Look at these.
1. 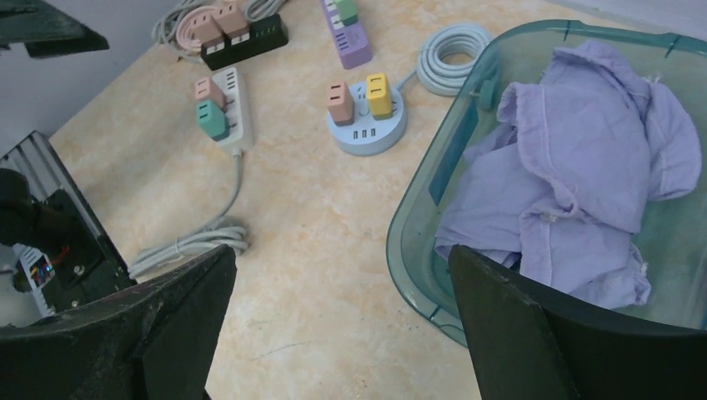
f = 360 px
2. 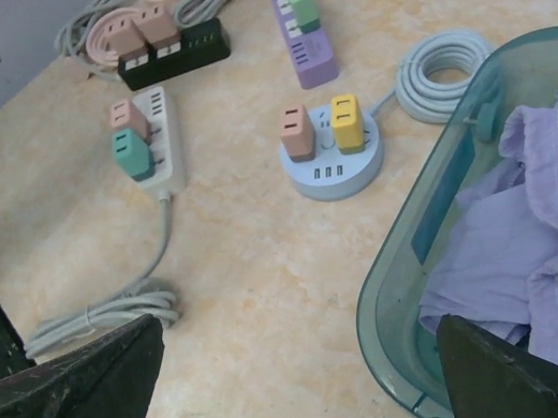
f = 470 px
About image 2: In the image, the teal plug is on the left.
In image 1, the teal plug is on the left.
